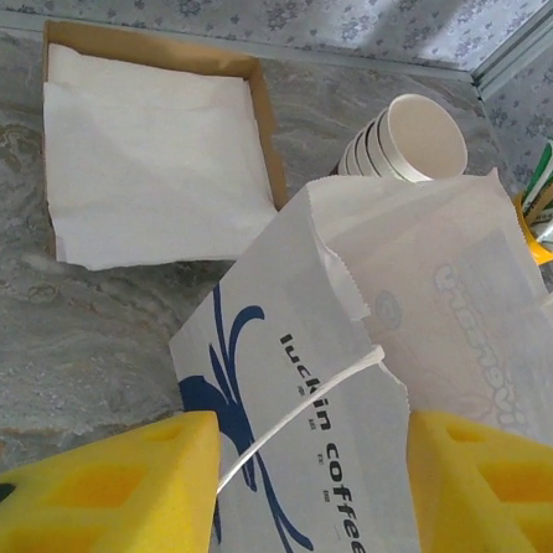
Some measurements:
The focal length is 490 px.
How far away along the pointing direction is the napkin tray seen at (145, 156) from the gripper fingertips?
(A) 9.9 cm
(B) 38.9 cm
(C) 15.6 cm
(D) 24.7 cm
B
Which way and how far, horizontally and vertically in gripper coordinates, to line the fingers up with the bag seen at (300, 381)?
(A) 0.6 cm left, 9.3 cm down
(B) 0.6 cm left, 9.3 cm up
A
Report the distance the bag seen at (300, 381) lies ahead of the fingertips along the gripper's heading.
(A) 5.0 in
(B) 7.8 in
A
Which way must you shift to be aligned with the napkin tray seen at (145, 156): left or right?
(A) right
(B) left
B
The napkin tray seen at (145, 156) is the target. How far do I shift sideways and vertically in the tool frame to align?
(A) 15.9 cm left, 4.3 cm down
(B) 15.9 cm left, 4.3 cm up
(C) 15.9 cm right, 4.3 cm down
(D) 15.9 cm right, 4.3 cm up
A
